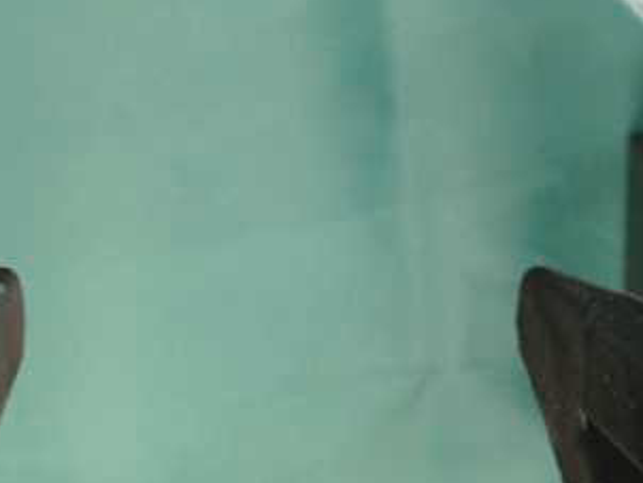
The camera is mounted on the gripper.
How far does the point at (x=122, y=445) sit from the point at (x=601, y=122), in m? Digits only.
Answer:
0.184
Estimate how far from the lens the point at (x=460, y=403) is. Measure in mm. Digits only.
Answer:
452
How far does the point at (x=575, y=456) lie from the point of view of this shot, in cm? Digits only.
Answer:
14.6
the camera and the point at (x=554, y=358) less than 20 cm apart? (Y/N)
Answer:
Y
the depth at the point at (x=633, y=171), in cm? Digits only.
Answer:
41.4
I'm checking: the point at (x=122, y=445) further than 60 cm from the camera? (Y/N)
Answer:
N
